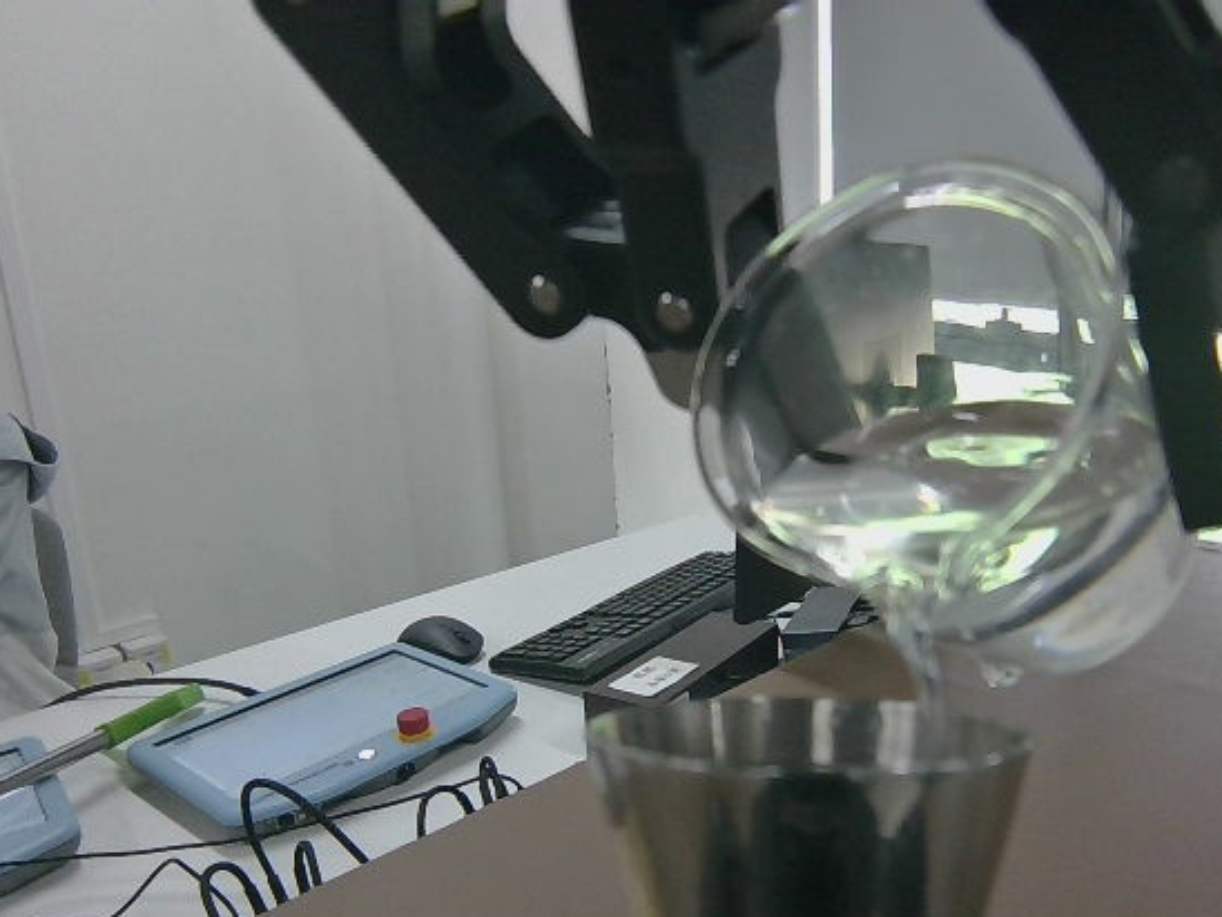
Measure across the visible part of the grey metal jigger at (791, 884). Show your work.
Real span ~ 4.1 cm
Endpoints: (632, 884), (988, 884)
Apparent span = 988 - 632 = 356 px
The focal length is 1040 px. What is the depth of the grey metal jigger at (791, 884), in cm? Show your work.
Depth = focal length * real span / apparent span = 1040 * 4.1 / 356 = 12.0 cm
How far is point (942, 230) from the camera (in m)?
0.131
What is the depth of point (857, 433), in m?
0.141
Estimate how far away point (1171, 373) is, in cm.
12.4
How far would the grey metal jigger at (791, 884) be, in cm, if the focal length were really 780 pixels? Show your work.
Depth = focal length * real span / apparent span = 780 * 4.1 / 356 = 9.0 cm
